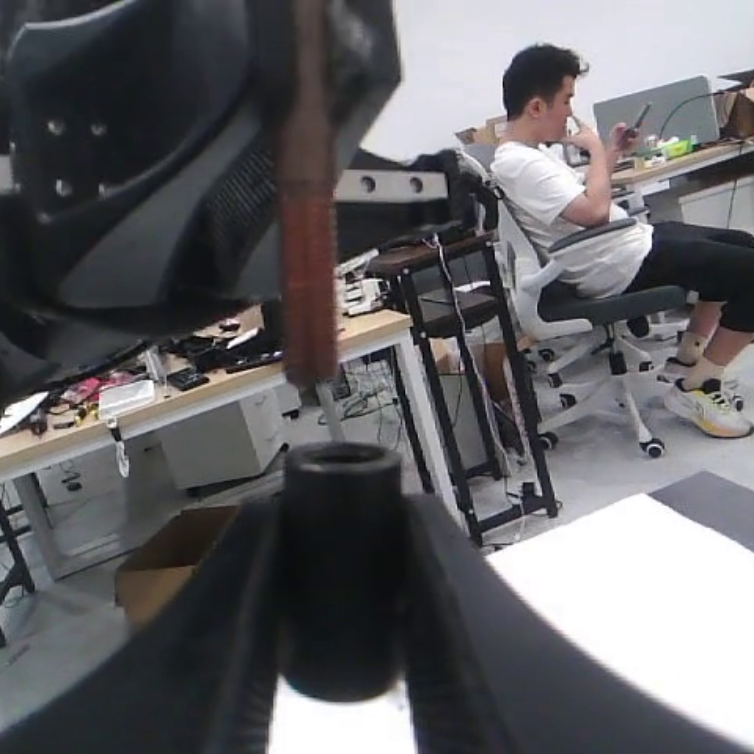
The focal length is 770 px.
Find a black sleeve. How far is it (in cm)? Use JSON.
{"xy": [338, 603], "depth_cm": 10.5}
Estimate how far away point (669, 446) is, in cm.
235.1
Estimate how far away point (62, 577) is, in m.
2.605
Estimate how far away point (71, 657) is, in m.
2.077
